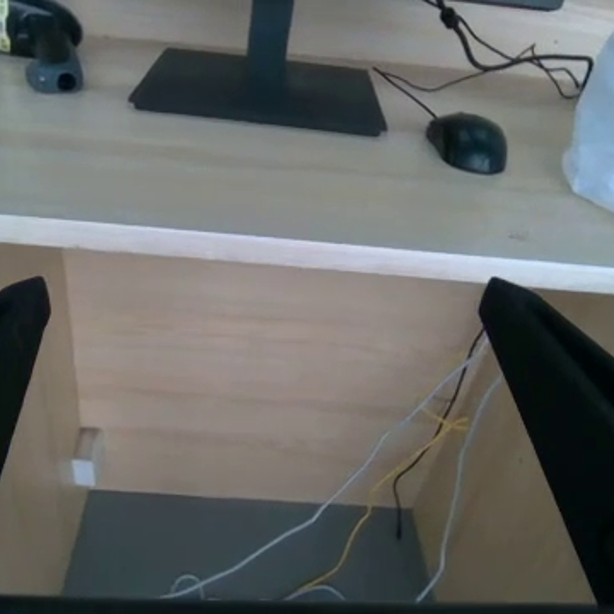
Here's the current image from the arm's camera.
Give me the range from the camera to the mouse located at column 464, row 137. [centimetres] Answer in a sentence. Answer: Along the camera's viewing axis, the mouse located at column 464, row 137 is 44.9 centimetres out.
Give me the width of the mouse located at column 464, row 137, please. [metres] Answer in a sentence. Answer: The width across the mouse located at column 464, row 137 works out to 0.063 metres.
